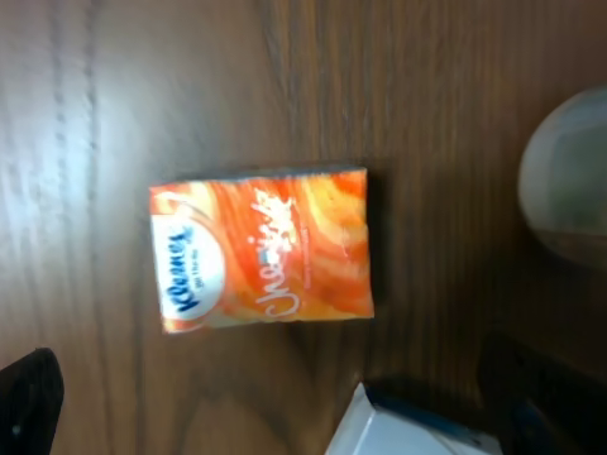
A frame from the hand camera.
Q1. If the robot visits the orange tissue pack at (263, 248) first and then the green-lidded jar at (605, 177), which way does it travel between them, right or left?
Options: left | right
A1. right

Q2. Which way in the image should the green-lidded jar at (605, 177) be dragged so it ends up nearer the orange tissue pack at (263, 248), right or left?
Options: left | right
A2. left

